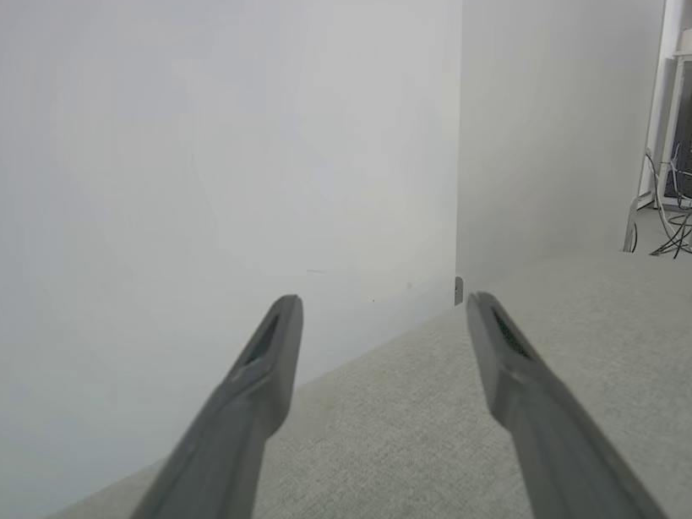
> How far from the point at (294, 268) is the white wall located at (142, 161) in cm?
18.1
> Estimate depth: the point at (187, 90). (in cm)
34.6
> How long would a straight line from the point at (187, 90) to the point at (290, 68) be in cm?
10.2
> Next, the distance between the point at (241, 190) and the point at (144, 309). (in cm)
13.5
